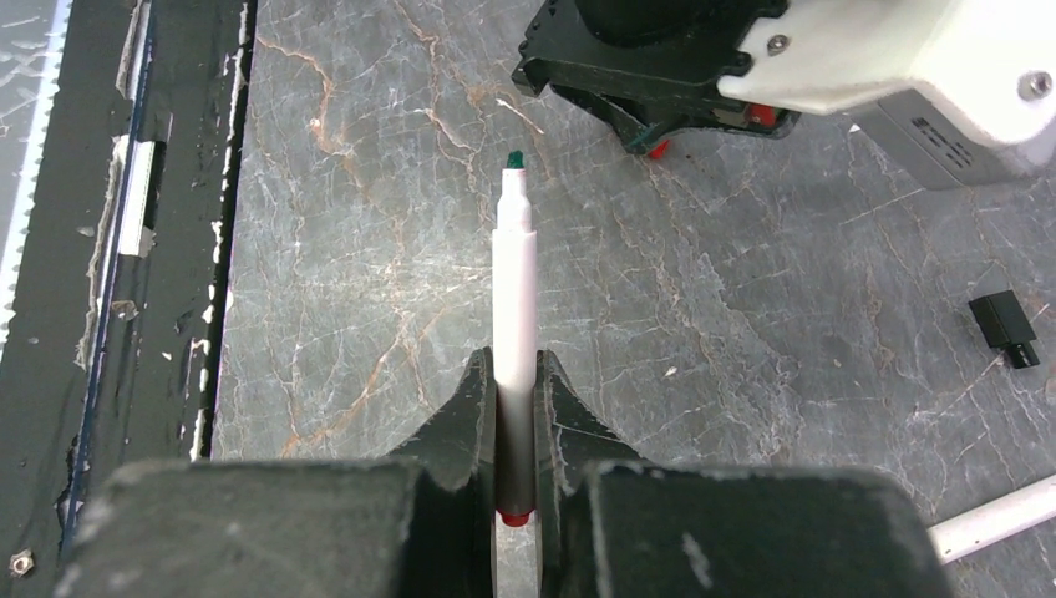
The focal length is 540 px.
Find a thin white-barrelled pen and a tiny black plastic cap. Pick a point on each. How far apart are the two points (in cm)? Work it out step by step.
Thin white-barrelled pen: at (513, 275), depth ≈ 10.9 cm
Tiny black plastic cap: at (1004, 327), depth ≈ 23.2 cm
Gap in the image plane ≈ 21.1 cm
Depth gap = 23.2 − 10.9 = 12.3 cm
Distance = √(gap in the image plane² + depth gap²) = √(21.1² + 12.3²) = 24.4 cm
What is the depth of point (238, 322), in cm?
27.7
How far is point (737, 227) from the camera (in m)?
0.264
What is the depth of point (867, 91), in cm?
12.5
